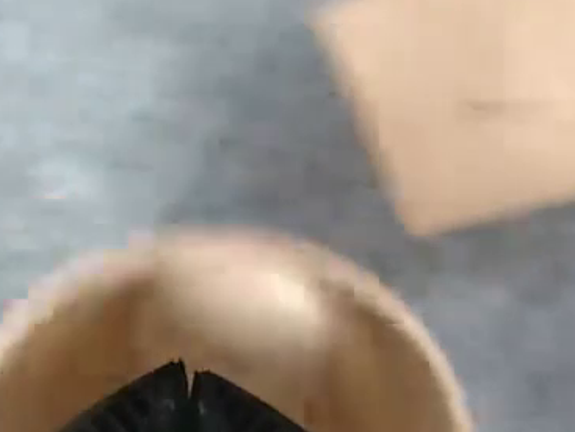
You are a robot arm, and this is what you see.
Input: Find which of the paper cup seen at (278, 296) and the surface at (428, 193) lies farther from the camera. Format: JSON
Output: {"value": "paper cup seen at (278, 296)"}
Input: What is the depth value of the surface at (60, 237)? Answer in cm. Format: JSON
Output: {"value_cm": 19.4}
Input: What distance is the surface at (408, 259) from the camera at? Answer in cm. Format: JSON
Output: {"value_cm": 18.8}
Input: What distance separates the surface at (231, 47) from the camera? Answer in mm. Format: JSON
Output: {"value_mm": 194}
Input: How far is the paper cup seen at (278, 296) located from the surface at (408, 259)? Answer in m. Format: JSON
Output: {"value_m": 0.037}
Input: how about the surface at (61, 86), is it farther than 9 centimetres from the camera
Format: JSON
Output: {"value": true}
